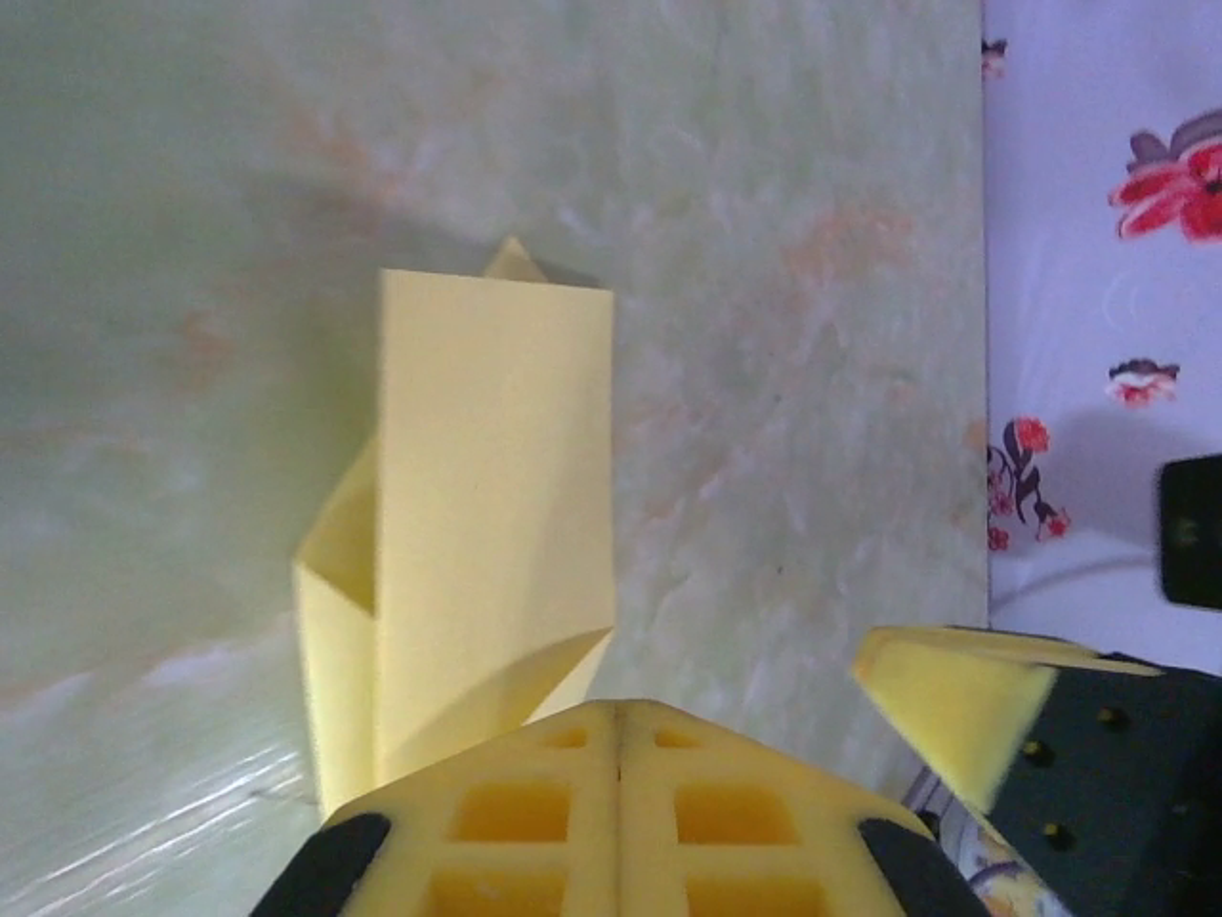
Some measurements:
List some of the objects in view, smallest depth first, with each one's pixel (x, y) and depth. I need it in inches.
- folded yellow paper: [457, 585], 6.6 in
- white floral cloth: [1104, 121], 20.8 in

